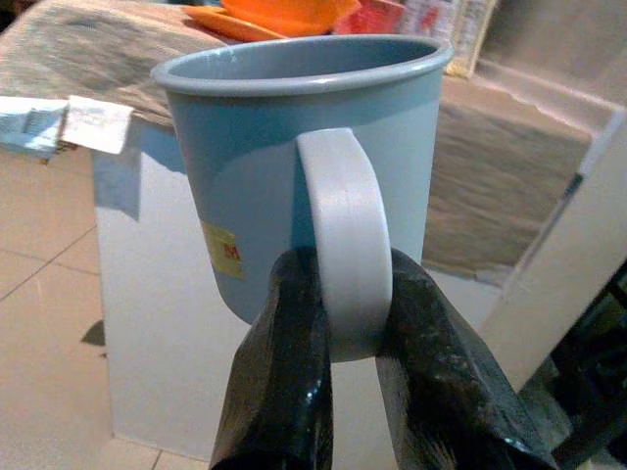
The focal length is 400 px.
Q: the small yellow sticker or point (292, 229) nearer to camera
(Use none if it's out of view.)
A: point (292, 229)
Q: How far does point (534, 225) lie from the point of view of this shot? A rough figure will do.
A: 44 centimeters
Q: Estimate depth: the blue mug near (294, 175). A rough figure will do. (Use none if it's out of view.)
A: 9 centimeters
